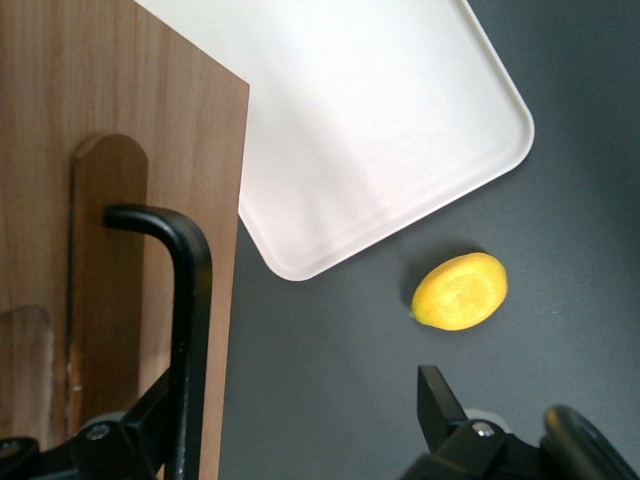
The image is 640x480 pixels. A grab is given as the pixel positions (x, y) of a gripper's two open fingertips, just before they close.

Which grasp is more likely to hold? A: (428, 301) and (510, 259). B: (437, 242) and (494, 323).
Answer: B

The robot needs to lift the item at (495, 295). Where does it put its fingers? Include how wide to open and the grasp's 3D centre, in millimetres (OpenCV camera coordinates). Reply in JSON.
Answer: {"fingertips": [[426, 251], [482, 327]], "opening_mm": 85, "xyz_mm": [117, 44, 346]}

